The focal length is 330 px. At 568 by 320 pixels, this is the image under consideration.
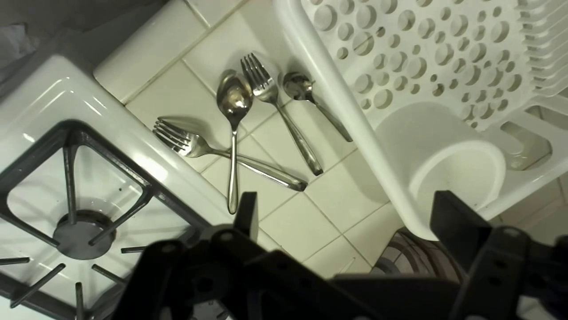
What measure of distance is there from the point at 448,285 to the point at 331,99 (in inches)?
7.63

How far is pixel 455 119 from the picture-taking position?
361 mm

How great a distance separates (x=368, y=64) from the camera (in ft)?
1.18

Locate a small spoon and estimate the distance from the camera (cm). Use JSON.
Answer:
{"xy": [298, 86], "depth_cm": 36.4}

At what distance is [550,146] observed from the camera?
40.5 cm

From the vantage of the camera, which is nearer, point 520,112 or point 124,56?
point 124,56

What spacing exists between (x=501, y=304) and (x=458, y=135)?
0.29m

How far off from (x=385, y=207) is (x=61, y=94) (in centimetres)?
44.2

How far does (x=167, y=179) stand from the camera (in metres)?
0.41

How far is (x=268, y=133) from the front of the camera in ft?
1.32

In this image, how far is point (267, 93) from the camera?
35.6 centimetres

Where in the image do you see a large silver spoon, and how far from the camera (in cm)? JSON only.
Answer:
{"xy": [235, 100], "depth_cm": 34.6}

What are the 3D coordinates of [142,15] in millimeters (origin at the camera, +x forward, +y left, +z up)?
(340, 150, 154)

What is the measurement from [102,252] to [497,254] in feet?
1.54

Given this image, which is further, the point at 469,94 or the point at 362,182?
the point at 362,182

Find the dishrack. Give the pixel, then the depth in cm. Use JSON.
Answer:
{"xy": [350, 115], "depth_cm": 27.4}

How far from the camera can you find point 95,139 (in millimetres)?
360

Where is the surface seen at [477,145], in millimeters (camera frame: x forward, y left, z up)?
(328, -193, 18)

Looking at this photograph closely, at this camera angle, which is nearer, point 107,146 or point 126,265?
point 107,146

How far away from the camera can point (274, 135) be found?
40.6 cm
